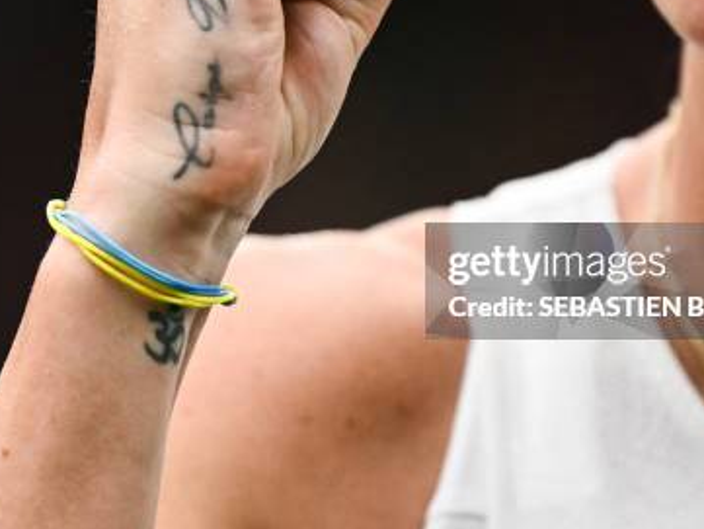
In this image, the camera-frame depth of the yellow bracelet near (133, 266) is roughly 72 centimeters.
